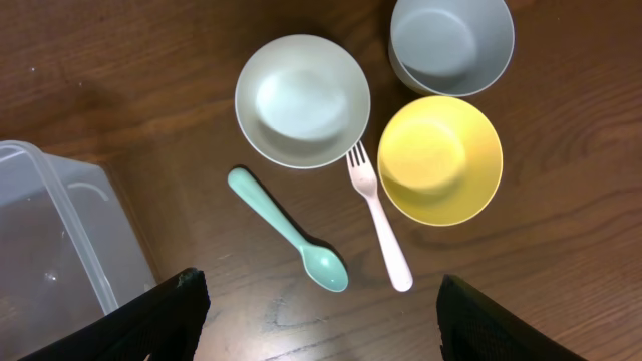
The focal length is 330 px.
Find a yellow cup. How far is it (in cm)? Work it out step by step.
Location: (439, 161)
Endpoints: (439, 96), (439, 225)
Span in the image = 225 - 96 = 129 px
True span: about 12.0 cm
Depth = focal length * true span / span in the image = 330 * 12.0 / 129 = 30.7 cm
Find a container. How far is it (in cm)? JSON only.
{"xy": [74, 267], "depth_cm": 31.2}
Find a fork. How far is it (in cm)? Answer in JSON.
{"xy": [359, 166], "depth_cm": 33.1}
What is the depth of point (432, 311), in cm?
33.8
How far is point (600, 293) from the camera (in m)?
0.35
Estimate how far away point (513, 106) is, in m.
0.35
